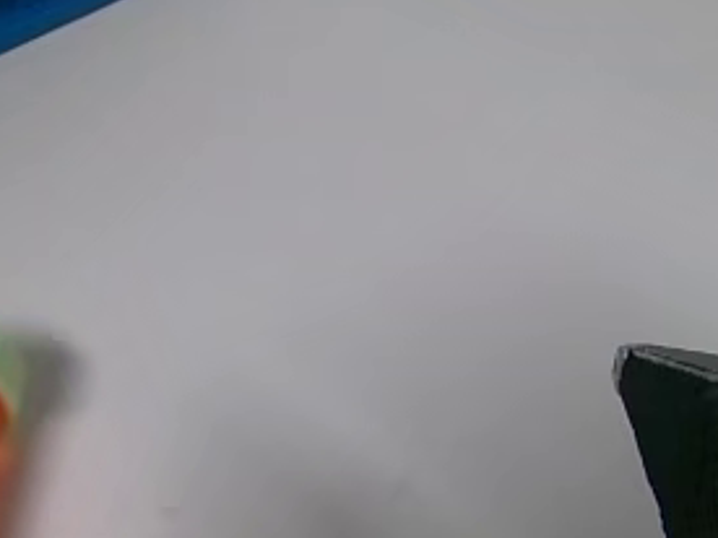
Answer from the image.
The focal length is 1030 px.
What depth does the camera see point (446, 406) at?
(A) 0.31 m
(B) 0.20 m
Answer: (B) 0.20 m
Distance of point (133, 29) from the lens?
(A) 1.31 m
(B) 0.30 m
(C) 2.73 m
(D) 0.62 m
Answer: (B) 0.30 m
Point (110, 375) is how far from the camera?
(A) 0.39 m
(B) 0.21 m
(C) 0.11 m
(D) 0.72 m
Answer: (B) 0.21 m
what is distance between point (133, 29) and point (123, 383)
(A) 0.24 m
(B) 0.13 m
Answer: (B) 0.13 m
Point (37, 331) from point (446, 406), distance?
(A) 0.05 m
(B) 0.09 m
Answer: (B) 0.09 m
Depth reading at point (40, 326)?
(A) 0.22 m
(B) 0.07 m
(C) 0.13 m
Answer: (A) 0.22 m
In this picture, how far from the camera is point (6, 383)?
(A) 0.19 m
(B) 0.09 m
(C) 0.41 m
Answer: (A) 0.19 m
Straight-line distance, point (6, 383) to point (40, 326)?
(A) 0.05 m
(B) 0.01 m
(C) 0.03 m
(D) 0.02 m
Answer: (C) 0.03 m
